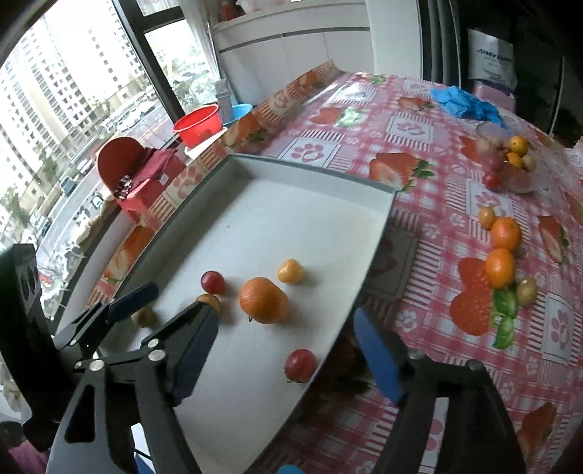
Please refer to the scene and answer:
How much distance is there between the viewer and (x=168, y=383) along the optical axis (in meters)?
0.056

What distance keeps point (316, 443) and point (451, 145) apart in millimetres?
396

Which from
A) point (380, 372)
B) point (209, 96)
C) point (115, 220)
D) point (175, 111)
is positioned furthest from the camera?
point (209, 96)

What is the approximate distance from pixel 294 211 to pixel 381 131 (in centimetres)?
20.2

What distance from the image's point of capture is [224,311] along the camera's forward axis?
7.40 inches

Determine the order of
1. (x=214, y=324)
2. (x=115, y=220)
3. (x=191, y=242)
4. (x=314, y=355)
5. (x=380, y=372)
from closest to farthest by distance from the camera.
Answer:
1. (x=380, y=372)
2. (x=214, y=324)
3. (x=314, y=355)
4. (x=191, y=242)
5. (x=115, y=220)

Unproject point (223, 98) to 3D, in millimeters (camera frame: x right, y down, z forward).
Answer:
(-485, -1017, 1379)

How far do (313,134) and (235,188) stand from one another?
150mm

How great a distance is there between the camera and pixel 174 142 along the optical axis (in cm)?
134.6

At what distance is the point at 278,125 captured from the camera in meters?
0.362

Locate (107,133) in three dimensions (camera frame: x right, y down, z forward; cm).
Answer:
(-157.9, -93.4, 133.2)

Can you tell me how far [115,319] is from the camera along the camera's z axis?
0.142 metres

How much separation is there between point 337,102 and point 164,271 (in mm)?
421

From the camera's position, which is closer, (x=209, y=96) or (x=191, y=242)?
(x=191, y=242)

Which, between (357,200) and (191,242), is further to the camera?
(191,242)

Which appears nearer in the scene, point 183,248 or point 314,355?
point 314,355

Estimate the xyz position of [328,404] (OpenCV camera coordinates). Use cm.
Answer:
(2.8, 12.2, 13.2)

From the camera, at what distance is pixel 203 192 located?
0.856ft

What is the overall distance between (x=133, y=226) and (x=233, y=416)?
1485mm

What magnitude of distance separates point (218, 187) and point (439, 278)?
0.270 meters

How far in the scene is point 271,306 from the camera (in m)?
0.151

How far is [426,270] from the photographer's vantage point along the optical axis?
0.571 feet

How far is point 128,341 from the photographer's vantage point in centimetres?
18.5
